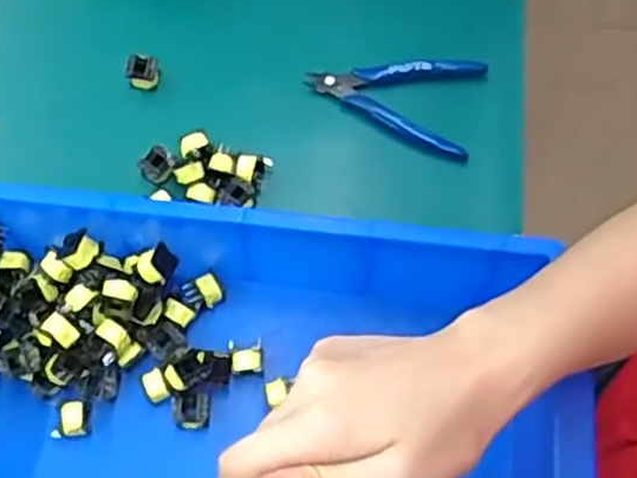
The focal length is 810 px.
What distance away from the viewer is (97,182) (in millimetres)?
539

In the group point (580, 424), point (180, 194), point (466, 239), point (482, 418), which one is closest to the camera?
point (482, 418)

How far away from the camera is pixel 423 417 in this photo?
317 mm

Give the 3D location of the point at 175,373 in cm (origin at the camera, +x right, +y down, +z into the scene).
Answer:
(-8.1, 7.6, 45.6)

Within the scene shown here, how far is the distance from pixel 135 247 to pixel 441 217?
0.666ft

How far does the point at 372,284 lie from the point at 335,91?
15.2cm

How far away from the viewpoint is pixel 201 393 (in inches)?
18.38

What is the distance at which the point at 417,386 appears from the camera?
0.326 meters

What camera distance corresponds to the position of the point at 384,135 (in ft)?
1.826

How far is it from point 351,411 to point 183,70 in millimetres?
339

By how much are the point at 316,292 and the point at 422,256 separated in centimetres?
8.9

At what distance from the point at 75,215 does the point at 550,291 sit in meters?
0.257

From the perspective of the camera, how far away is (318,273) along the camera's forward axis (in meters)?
0.490

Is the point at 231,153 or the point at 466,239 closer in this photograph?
the point at 466,239

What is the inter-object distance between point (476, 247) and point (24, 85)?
0.328 m

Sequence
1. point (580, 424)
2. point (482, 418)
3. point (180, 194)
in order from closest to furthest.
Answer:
point (482, 418) < point (580, 424) < point (180, 194)

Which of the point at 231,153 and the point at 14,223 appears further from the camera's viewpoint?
the point at 231,153

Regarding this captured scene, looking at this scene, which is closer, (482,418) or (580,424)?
(482,418)

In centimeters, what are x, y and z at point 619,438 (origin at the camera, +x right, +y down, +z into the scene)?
(19.0, 12.6, 50.9)

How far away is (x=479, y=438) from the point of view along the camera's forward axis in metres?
0.328

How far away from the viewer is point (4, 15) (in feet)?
1.897

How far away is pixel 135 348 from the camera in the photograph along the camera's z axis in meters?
0.478

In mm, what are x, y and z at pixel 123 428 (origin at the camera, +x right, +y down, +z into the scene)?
(-115, 112, 475)
